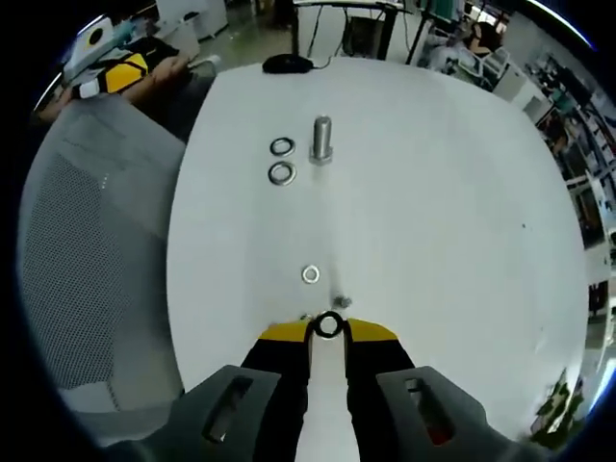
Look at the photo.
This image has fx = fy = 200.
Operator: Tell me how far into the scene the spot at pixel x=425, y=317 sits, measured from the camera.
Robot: 20.0 cm
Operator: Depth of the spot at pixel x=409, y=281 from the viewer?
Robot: 21.4 cm
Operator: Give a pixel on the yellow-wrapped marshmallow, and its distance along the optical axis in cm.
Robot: not in view
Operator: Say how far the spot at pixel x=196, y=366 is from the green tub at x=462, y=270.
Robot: not in frame
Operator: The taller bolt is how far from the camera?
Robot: 22.3 cm
